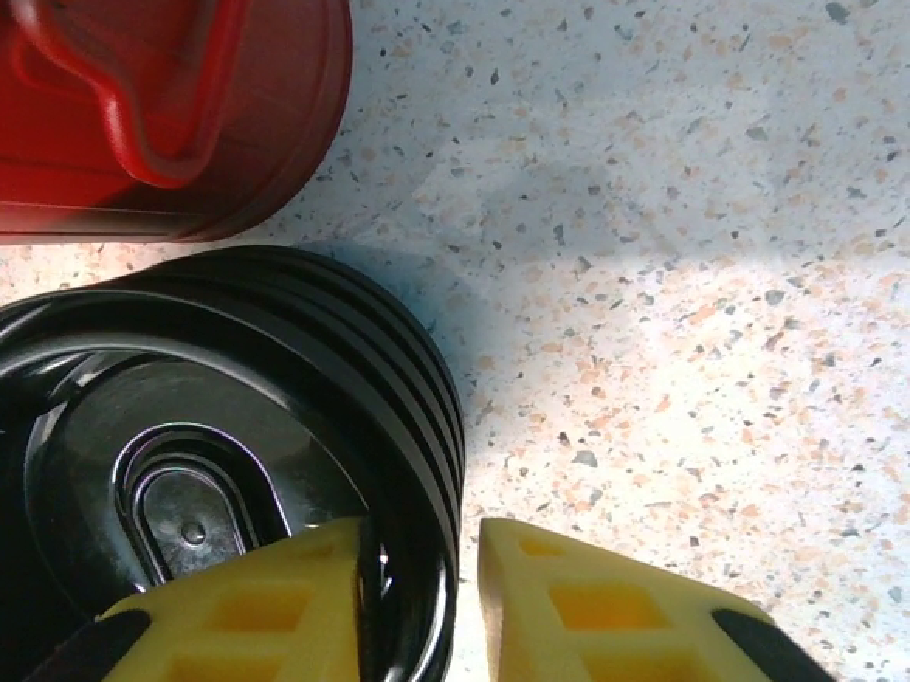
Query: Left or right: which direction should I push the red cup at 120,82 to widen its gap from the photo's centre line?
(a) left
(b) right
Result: (a)
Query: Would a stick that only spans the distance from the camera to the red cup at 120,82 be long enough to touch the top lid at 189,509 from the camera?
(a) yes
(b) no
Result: (b)
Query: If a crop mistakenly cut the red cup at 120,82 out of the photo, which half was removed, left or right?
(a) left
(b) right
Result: (a)
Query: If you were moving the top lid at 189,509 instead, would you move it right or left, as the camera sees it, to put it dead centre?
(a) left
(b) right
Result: (b)
